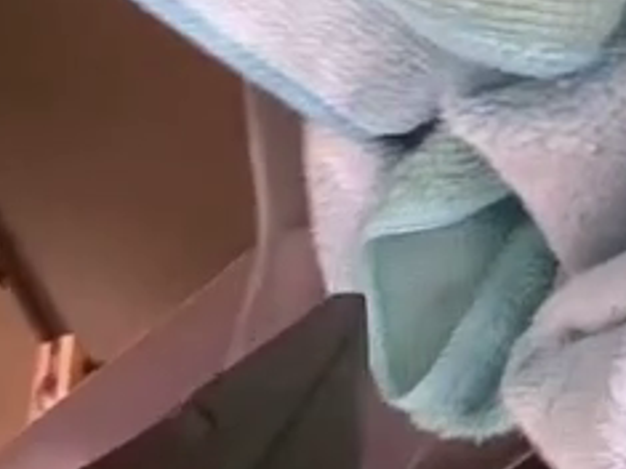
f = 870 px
spatial distance the spot at (62, 457) to the spot at (488, 241) (metres)	0.107
deeper of the spot at (491, 121) and the spot at (81, 449)	spot at (81, 449)
the spot at (33, 35) ↔ the spot at (491, 121) distance (metres)	0.224
point-to-point distance the spot at (475, 123)–the spot at (81, 449) (metres)	0.123
the spot at (33, 35) distance to camera (metres)	0.308
the spot at (342, 299) or the spot at (62, 457) farther away	spot at (62, 457)
